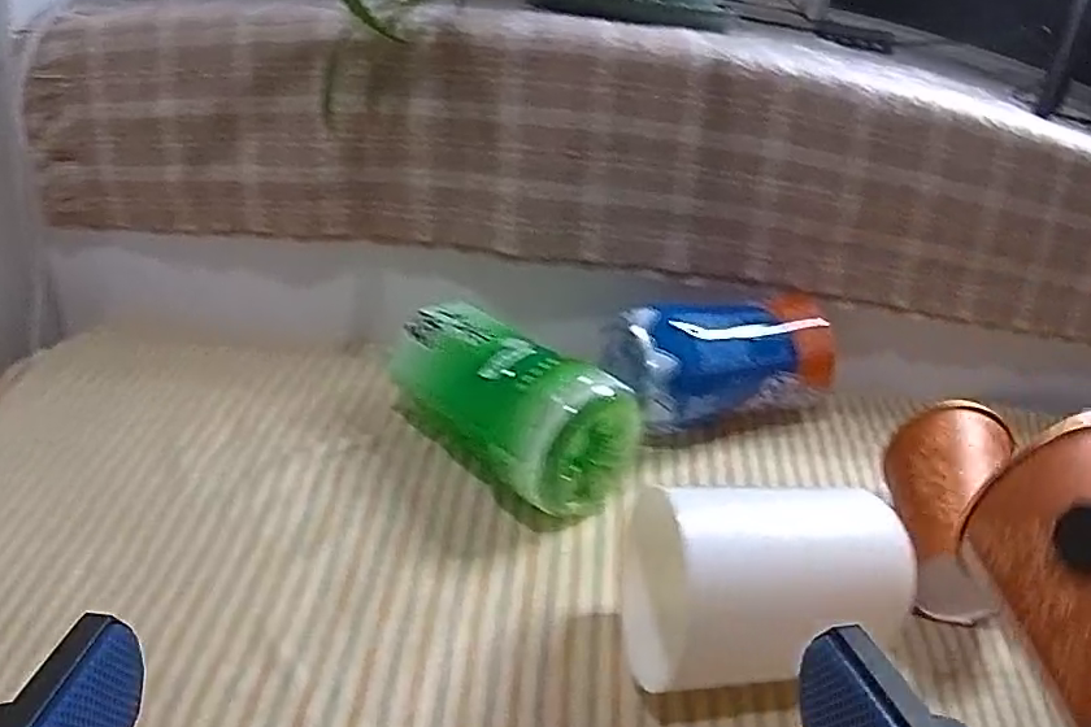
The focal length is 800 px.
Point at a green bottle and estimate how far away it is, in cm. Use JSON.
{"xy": [550, 427], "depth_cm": 32.8}
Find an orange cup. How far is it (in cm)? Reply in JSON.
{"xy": [947, 451], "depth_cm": 31.9}
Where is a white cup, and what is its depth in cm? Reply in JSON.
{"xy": [730, 579], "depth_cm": 24.2}
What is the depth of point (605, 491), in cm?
36.4
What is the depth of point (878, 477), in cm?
39.8
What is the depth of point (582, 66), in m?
0.394
